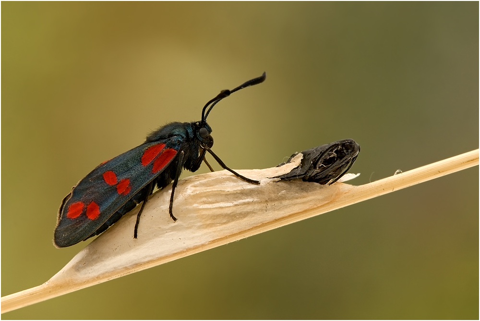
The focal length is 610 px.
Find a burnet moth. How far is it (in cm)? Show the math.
Location: (138, 176)
Edges: (53, 238), (265, 77)
Size in the image = √((265 - 53)² + (238 - 77)²) = 266 px
True size ≈ 2.8 cm
Distance = focal length · true size / size in the image = 610 · 2.8 / 266 = 6.4 cm
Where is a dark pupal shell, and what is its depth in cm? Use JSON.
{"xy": [325, 162], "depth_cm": 6.2}
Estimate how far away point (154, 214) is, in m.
0.06
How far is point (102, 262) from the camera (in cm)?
6.1
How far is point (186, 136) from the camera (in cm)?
6.6
